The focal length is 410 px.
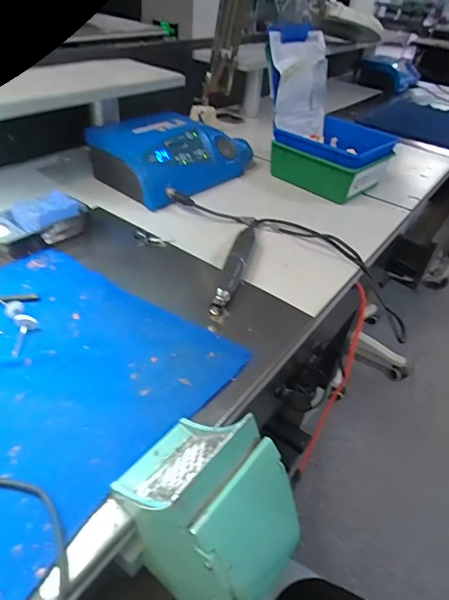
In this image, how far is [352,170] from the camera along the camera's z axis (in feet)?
2.077

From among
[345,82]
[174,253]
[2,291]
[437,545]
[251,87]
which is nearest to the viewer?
[2,291]

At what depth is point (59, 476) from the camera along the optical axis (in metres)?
0.287

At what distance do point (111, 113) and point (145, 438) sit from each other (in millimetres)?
580

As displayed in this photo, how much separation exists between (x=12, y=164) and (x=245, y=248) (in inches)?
18.39

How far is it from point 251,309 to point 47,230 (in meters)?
0.266

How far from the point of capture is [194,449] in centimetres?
29.1

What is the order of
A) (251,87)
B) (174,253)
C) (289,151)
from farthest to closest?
(251,87), (289,151), (174,253)

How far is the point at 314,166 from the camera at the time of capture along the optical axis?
2.235 feet

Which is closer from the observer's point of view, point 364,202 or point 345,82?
point 364,202

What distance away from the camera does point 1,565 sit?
0.245 m

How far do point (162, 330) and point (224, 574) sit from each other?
0.229 m

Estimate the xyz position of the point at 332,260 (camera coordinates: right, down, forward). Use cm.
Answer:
(14.5, -5.4, 54.7)

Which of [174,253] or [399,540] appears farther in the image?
[399,540]

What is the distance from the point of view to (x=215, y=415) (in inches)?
13.77

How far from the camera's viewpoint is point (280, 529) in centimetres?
25.5

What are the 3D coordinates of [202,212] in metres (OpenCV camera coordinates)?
(-0.032, -0.129, 0.598)

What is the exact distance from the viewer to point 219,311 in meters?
0.427

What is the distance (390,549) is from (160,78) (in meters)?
1.229

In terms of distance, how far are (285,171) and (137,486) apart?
0.607m

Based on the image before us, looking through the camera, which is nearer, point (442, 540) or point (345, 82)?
point (442, 540)

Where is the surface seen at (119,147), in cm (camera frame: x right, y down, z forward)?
(-15.5, -22.4, 59.8)

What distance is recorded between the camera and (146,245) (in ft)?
1.749
